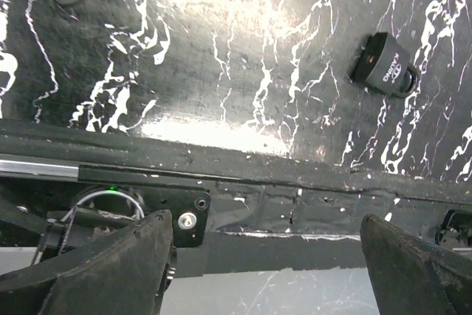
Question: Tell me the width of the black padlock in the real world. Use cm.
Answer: 5.2 cm

